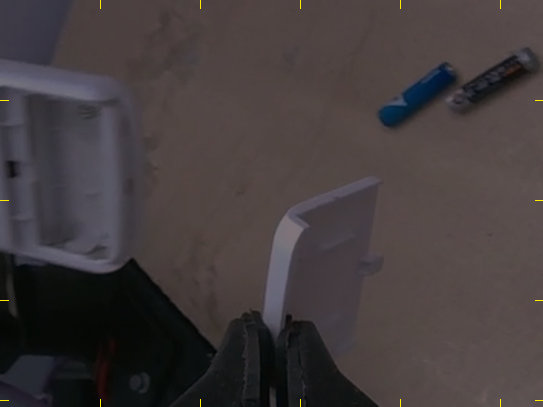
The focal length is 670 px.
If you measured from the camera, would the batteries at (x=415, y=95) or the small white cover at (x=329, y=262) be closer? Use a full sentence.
Between the batteries at (x=415, y=95) and the small white cover at (x=329, y=262), the one that comes first in depth is the small white cover.
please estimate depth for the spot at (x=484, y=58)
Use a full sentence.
The range from the camera to the spot at (x=484, y=58) is 11.8 inches.
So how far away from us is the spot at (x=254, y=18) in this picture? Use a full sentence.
In this image, the depth of the spot at (x=254, y=18) is roughly 16.9 inches.
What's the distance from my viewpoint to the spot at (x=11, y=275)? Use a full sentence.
The distance between the lens and the spot at (x=11, y=275) is 16.6 inches.
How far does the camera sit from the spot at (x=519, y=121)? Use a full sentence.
The spot at (x=519, y=121) lies at roughly 11.1 inches from the camera.
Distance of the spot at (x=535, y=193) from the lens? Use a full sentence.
The z-distance from the camera to the spot at (x=535, y=193) is 10.7 inches.
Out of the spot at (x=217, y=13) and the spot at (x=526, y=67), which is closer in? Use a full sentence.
When the spot at (x=217, y=13) and the spot at (x=526, y=67) are compared by distance to the camera, the closer is the spot at (x=526, y=67).
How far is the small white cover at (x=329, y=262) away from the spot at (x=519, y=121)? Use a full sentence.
The actual distance between the small white cover at (x=329, y=262) and the spot at (x=519, y=121) is close to 6.9 inches.
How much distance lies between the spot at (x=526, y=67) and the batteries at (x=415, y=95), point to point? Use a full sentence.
The estimated distance from the batteries at (x=415, y=95) to the spot at (x=526, y=67) is 2.1 inches.
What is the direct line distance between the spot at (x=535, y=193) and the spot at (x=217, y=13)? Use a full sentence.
The direct distance between the spot at (x=535, y=193) and the spot at (x=217, y=13) works out to 10.7 inches.
